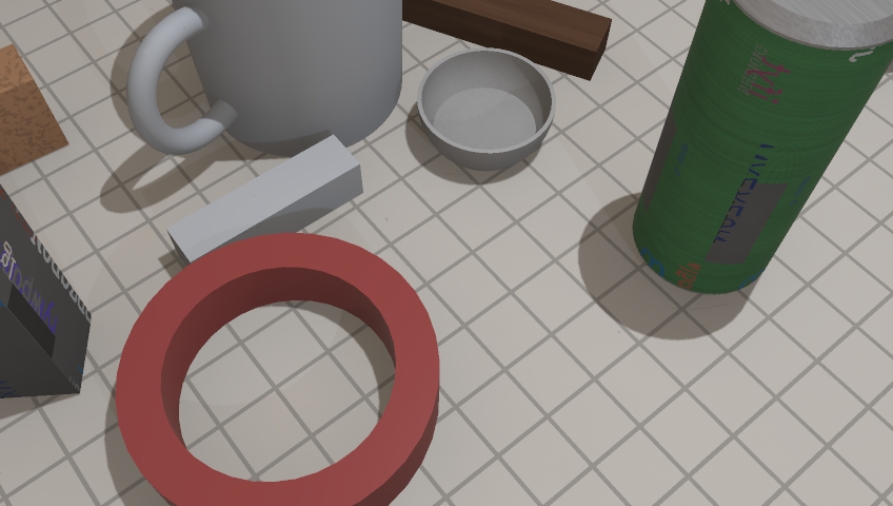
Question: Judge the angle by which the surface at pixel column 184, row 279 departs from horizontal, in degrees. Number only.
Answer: 0

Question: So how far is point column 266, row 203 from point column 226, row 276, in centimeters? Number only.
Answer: 3.6

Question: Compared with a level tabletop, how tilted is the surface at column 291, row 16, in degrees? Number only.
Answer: 89

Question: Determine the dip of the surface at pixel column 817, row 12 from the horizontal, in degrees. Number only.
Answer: 0

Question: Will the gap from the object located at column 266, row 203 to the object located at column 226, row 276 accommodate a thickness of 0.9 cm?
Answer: No

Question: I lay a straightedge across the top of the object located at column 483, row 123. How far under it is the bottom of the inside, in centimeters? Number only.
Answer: 1.7

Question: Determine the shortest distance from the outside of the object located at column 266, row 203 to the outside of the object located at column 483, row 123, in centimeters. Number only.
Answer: 3.1

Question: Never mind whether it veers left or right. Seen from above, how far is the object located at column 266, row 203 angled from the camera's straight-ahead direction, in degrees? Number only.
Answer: 52

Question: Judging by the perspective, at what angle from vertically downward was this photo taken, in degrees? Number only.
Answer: 32

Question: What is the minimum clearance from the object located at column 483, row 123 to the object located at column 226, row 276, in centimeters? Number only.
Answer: 5.9

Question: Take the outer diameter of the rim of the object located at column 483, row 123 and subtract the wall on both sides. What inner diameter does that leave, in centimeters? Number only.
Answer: 5.2

